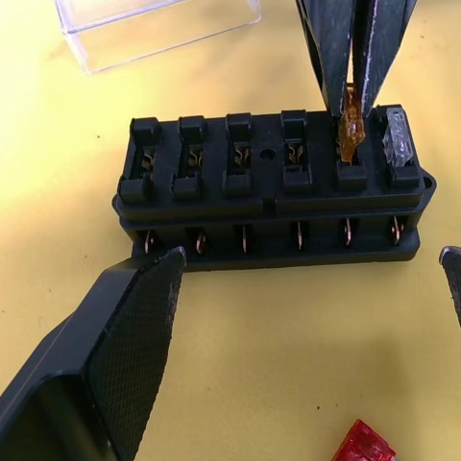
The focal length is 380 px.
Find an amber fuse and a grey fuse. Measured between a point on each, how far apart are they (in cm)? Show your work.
Amber fuse: at (350, 133), depth ≈ 11.1 cm
Grey fuse: at (399, 146), depth ≈ 11.7 cm
Offset across the image ≈ 1.6 cm
Depth offset = 11.7 − 11.1 = 0.6 cm
Straight-line distance = √(offset across the image² + depth offset²) = √(1.6² + 0.6²) = 1.7 cm
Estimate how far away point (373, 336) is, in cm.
12.5
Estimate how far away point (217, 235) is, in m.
0.130
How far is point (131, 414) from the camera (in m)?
0.068
